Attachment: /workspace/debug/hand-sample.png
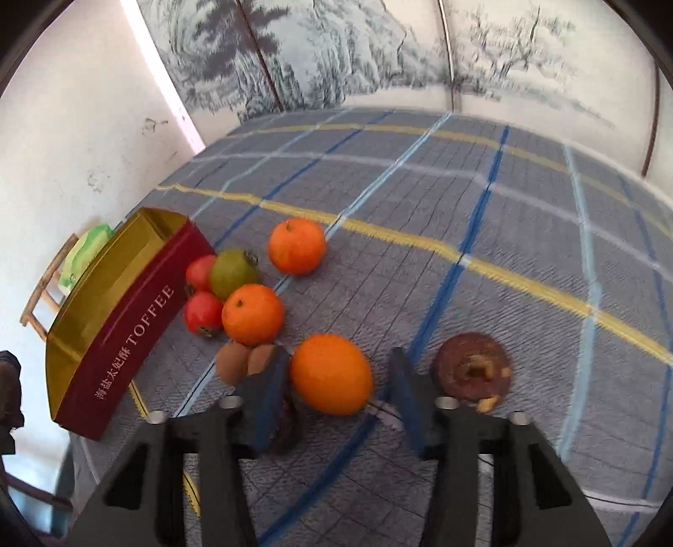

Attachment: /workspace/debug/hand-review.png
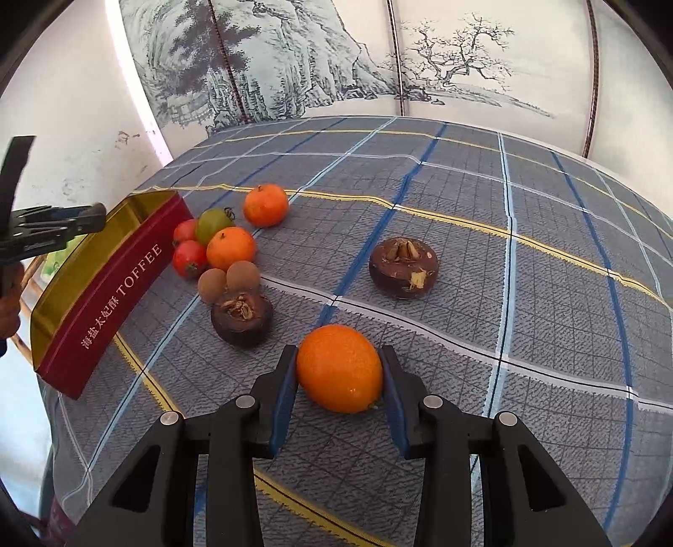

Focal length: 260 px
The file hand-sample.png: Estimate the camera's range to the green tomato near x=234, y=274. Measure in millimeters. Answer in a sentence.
The distance from the camera to the green tomato near x=234, y=274 is 160 mm.
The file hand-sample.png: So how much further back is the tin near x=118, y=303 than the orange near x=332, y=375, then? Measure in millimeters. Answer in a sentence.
Seen from the camera, the tin near x=118, y=303 lies further off than the orange near x=332, y=375 by about 42 mm.
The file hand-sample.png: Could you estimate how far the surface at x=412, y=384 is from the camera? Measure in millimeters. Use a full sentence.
The camera's distance to the surface at x=412, y=384 comes out to 90 mm.
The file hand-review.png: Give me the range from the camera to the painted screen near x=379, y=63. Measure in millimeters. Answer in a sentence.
The range from the camera to the painted screen near x=379, y=63 is 458 mm.
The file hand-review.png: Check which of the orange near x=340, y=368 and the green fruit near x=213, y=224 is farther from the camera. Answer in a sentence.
From the camera's viewpoint, the farther of the orange near x=340, y=368 and the green fruit near x=213, y=224 is the green fruit.
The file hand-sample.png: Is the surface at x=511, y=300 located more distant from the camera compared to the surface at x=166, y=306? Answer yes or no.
no
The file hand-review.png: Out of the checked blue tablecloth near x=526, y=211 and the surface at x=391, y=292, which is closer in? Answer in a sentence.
Looking at the checked blue tablecloth near x=526, y=211 and the surface at x=391, y=292, the camera sits closer to the surface at x=391, y=292.
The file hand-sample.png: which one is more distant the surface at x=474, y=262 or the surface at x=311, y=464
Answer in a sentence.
Ranking the surface at x=474, y=262 and the surface at x=311, y=464 by depth, the farther comes out as the surface at x=474, y=262.
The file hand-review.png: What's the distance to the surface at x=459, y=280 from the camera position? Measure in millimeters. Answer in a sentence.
The surface at x=459, y=280 lies at roughly 154 mm from the camera.
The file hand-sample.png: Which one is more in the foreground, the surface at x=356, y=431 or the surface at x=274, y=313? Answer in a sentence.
Looking at the surface at x=356, y=431 and the surface at x=274, y=313, what sits nearer the lens is the surface at x=356, y=431.
